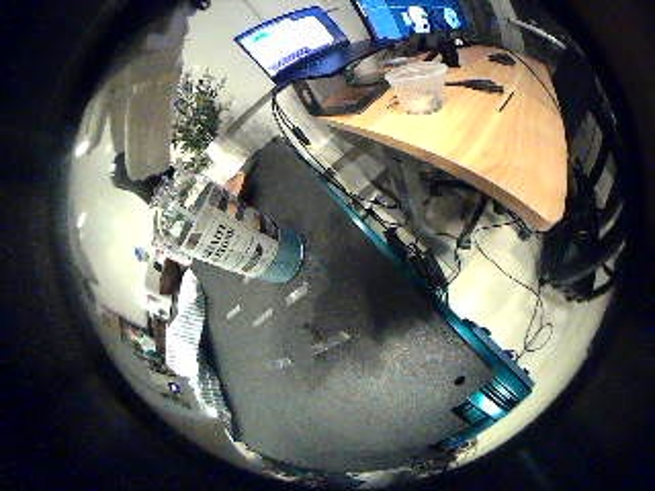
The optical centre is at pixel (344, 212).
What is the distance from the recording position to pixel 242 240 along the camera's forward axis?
114 mm

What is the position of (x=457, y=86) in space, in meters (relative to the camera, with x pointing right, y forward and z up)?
(0.268, 0.257, 0.295)

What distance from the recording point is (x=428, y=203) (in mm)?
942

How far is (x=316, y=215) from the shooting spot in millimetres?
208

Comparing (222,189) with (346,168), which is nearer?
(222,189)

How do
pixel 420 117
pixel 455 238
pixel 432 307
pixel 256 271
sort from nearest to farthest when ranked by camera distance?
pixel 432 307, pixel 256 271, pixel 420 117, pixel 455 238

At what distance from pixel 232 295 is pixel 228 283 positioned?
0.04m

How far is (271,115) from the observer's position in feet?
1.81

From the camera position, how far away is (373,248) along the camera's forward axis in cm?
14.8

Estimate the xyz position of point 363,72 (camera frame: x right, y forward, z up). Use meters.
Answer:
(0.072, 0.584, 0.647)

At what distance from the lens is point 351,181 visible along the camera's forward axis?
0.99 metres

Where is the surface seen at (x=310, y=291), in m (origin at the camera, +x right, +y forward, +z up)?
(-0.042, 0.152, -0.092)

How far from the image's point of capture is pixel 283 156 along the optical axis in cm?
38.7

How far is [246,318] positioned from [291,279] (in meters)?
0.11

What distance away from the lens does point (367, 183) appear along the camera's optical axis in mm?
1087

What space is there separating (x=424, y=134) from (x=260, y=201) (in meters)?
0.34

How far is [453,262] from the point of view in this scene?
0.70 metres

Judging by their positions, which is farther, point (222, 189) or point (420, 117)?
point (420, 117)

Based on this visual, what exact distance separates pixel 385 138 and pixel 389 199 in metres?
0.85

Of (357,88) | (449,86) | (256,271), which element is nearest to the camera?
(256,271)

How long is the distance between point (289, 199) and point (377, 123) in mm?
228

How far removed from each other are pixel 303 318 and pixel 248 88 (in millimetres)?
740

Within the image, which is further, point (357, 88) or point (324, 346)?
point (357, 88)
